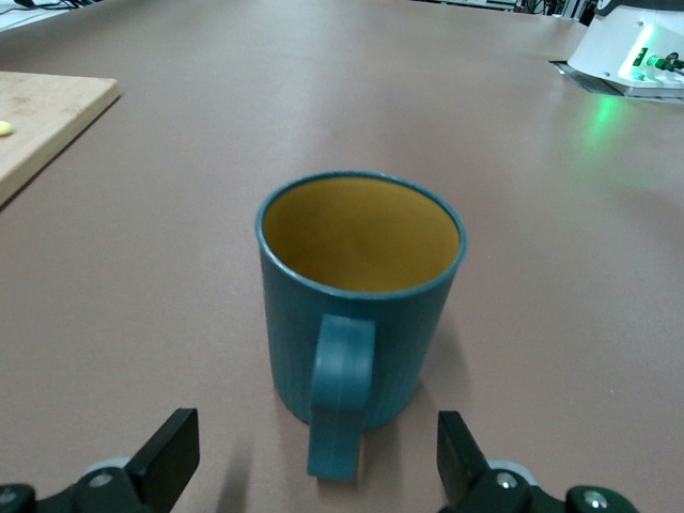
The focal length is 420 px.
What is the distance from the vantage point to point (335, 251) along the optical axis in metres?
0.204

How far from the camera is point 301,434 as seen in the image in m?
0.186

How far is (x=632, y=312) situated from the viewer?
0.875ft

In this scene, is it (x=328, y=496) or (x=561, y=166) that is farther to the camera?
(x=561, y=166)

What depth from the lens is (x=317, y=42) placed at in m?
0.741

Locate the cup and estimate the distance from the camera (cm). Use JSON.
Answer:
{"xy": [359, 299], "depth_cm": 13.0}

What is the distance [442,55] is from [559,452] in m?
0.724

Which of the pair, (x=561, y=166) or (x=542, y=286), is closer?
(x=542, y=286)

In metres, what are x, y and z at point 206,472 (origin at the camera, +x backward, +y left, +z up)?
(-0.171, 0.058, -0.088)

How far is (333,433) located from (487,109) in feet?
1.718

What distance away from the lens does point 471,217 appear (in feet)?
1.116

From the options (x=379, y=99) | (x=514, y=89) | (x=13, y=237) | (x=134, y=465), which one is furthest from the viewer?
(x=514, y=89)

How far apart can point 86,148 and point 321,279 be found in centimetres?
29.9

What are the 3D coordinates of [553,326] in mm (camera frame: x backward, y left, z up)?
(-252, -127, -40)

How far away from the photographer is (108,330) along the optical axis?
0.222m

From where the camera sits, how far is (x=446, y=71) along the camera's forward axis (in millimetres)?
668

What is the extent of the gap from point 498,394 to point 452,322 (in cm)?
5.1

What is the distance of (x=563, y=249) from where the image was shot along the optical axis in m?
0.316
